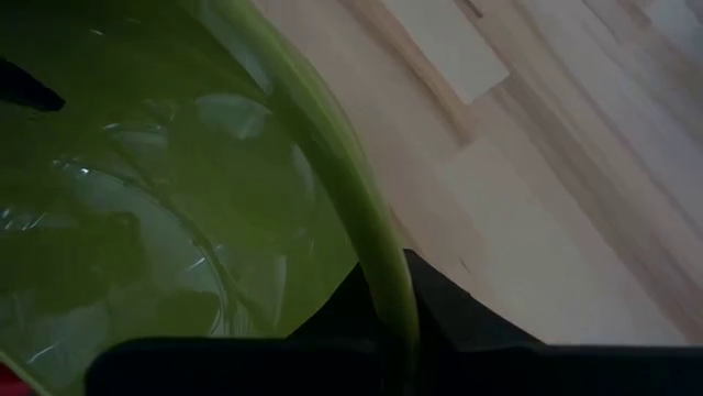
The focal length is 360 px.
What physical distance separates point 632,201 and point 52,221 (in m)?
0.34

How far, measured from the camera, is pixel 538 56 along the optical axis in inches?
10.62

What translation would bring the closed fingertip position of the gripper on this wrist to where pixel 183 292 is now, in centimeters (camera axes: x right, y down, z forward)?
(-8.8, 2.4, 5.3)

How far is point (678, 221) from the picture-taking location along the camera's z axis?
24.2 cm

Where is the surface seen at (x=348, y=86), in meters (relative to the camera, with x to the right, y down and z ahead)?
(-0.004, -0.096, 0.302)

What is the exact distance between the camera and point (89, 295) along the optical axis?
15.9 centimetres

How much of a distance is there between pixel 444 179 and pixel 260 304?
6.87 inches

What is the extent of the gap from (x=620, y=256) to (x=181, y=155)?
11.19 inches

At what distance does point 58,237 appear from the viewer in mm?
154

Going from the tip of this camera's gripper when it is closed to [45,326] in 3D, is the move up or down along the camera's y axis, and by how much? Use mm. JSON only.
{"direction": "down", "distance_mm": 37}

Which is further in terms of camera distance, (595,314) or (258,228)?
(595,314)

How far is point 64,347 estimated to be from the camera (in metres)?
0.16

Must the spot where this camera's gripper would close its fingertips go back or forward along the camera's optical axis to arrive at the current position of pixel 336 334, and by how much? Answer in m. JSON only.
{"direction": "back", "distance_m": 0.051}

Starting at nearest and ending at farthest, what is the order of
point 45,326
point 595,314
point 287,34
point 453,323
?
1. point 453,323
2. point 45,326
3. point 595,314
4. point 287,34

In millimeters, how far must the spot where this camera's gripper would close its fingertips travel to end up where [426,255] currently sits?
177

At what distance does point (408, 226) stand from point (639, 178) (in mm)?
166

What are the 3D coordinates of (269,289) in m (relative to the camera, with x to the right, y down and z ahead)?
(-0.038, 0.041, 0.162)

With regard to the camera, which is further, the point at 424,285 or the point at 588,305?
the point at 588,305

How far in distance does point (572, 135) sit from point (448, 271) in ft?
0.44

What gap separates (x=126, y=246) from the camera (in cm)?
16.1

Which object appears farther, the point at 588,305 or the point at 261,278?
the point at 588,305

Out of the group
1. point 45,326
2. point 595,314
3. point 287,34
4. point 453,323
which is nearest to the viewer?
point 453,323

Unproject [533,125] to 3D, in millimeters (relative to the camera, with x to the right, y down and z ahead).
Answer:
(135, -55, 267)

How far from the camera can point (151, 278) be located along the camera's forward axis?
162mm

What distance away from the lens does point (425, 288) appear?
0.08 metres

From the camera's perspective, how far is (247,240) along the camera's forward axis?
0.535 feet

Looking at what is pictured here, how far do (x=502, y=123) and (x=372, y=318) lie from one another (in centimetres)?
24.9
